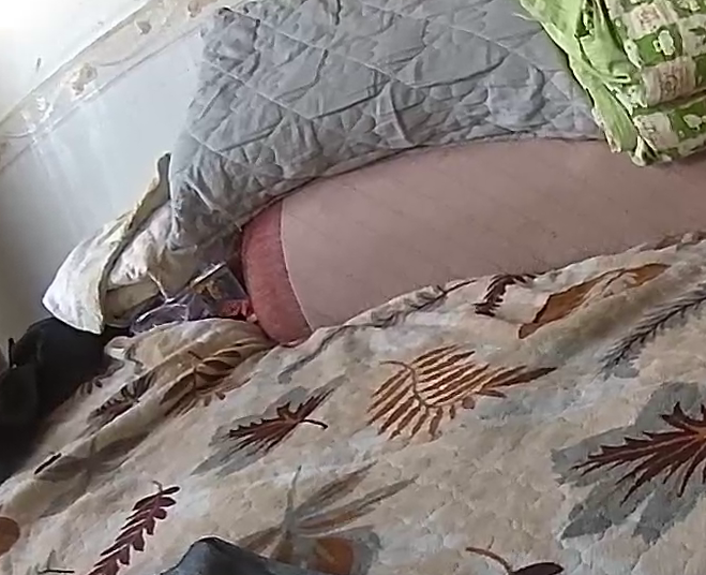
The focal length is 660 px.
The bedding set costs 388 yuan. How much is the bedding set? 388 yuan
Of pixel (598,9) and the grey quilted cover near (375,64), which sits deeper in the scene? the grey quilted cover near (375,64)
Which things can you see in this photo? I can see a leaf-patterned blanket, a long pink cushion-like item, a grey quilted cover, a folded green patterned cloth, some clear plastic, a pale cloth and something black.
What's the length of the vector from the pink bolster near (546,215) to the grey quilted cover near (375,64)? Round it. approximately 11 in
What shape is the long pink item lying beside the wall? It is long and rounded, roughly like a cylinder.
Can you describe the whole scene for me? The photo shows a tilted view of soft bedding piled beside a pale wall. A cream blanket printed with leaves fills the foreground, with a long pink cushion-like item behind it. A grey quilted cover lies over that, and a green patterned cloth sits in the top right corner.
